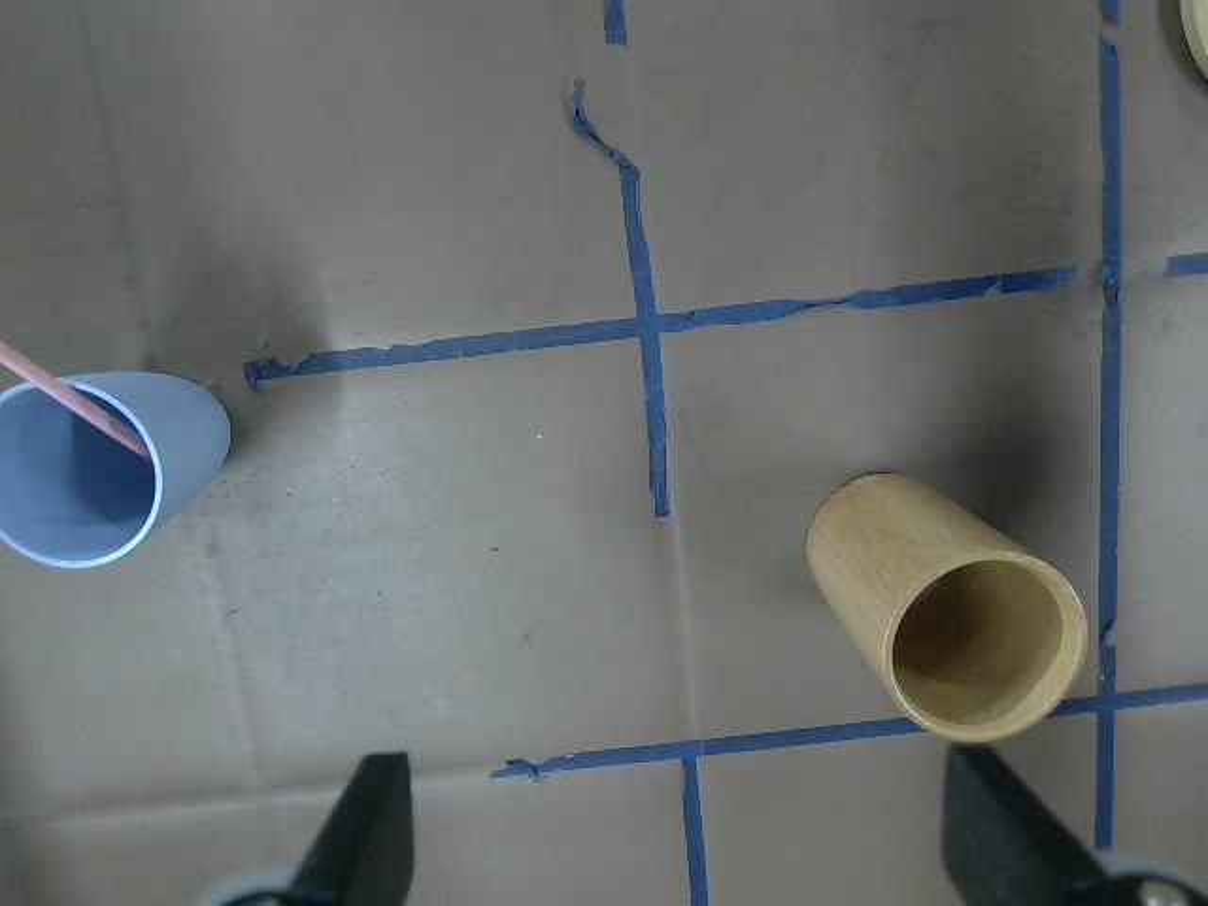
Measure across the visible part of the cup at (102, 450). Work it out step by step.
Physical size ≈ 8.5 cm
Opposite edges: (79, 569), (119, 371)
Apparent size = √((119 - 79)² + (569 - 371)²) = 202 px
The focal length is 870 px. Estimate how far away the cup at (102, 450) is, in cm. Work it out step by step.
Depth = focal length × physical size / apparent size = 870 × 8.5 / 202 = 36.6 cm
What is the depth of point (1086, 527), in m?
0.467
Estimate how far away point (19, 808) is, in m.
0.496
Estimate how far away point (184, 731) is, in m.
0.486
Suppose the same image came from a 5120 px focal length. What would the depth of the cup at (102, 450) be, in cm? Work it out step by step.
Depth = focal length × physical size / apparent size = 5120 × 8.5 / 202 = 215.4 cm
